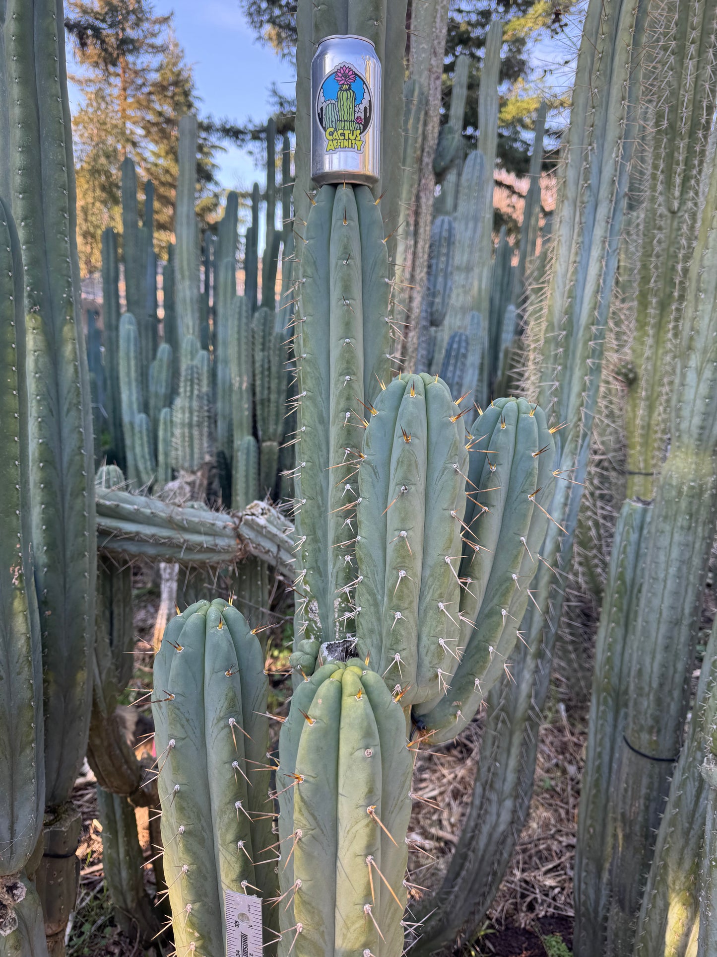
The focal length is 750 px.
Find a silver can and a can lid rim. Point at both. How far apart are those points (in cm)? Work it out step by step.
Silver can: at (346, 111), depth ≈ 67.0 cm
Can lid rim: at (345, 38), depth ≈ 65.8 cm
Offset across the image ≈ 5.8 cm
Depth offset = 67.0 - 65.8 = 1.2 cm
Total distance = sqrt(offset across the image^2 + depth offset^2) = sqrt(5.8^2 + 1.2^2) = 5.9 cm
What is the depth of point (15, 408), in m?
0.694
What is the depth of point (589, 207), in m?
0.989
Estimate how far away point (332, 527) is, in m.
0.715
